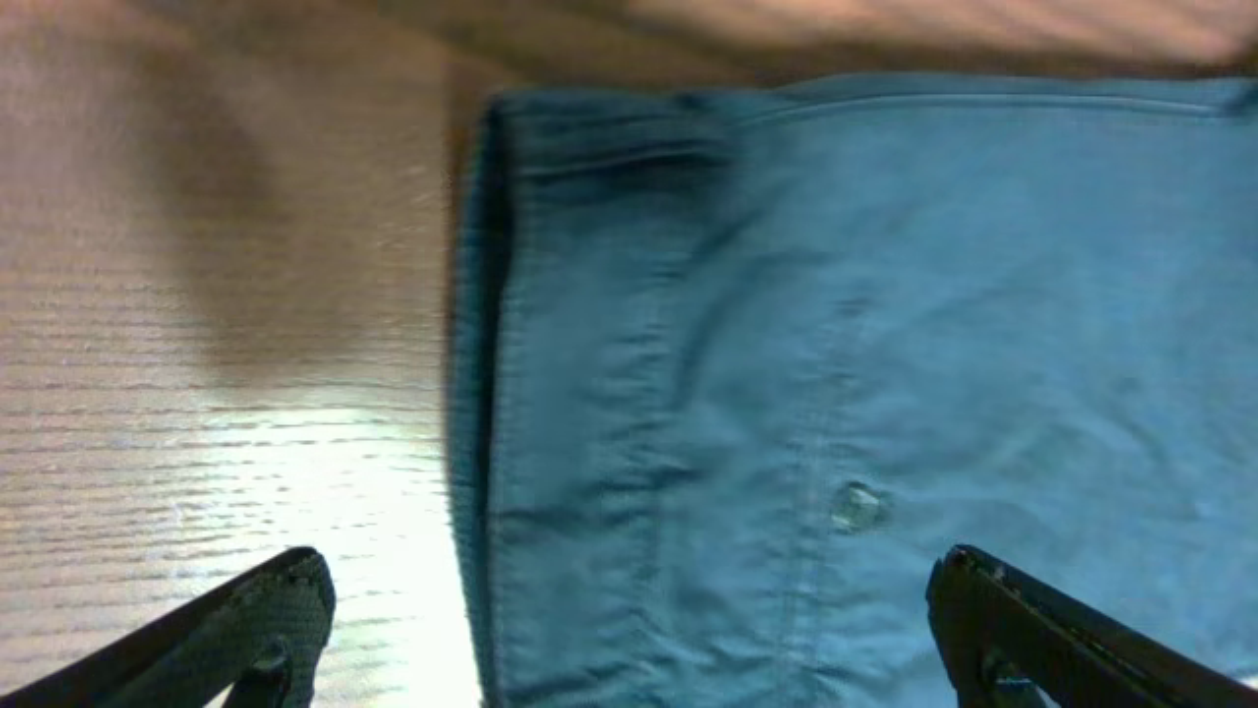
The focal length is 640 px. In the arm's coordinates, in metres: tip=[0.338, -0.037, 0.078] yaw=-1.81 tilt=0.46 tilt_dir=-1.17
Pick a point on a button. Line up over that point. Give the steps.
Button: pixel (854, 506)
Going straight down, the gripper lands at: (519, 435)
Offset right in the picture ~ 0.116 m
Offset up in the picture ~ -0.042 m
Picture right, in the arm's axes = (cos(yaw), sin(yaw)) = (cos(-1.81), sin(-1.81)) = (-0.237, -0.972)
Picture up, in the arm's axes = (-sin(yaw), cos(yaw)) = (0.972, -0.237)
Move = offset right * picture right + offset up * picture up = 0.116 * (-0.237, -0.972) + (-0.042) * (0.972, -0.237) = (-0.068, -0.103) m
Goal = tip + move = (0.338, -0.037) + (-0.068, -0.103) = (0.270, -0.140) m
Distance to move = sqrt((-0.068)**2 + (-0.103)**2) = 0.123 m
Lined up to begin with (within 0.02 m)? 0.123 >= 0.02, so no
